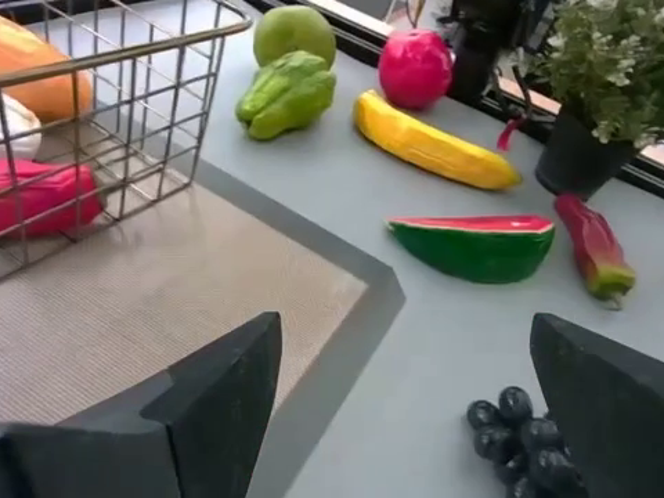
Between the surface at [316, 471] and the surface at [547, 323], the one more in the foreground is the surface at [547, 323].
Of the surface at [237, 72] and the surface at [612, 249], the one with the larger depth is the surface at [237, 72].
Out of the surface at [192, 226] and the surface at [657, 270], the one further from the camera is the surface at [657, 270].
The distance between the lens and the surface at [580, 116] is 0.39 m.
